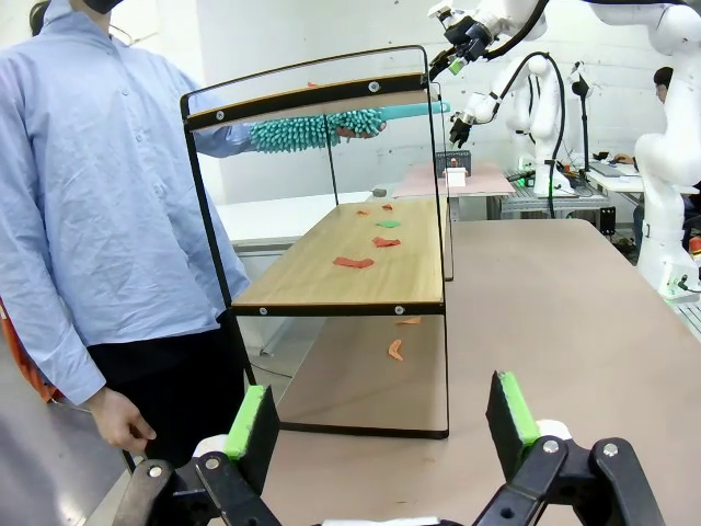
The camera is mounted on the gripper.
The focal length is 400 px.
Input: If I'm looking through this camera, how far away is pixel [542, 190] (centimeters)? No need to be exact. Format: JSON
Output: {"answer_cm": 182}
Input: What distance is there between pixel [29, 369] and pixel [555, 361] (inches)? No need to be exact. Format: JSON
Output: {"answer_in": 100}
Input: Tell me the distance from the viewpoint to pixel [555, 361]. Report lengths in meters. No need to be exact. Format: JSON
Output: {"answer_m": 0.46}
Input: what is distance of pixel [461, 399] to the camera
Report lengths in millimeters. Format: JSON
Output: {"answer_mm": 431}
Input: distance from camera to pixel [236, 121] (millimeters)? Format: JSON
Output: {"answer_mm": 304}
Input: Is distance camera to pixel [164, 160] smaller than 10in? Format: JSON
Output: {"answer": false}
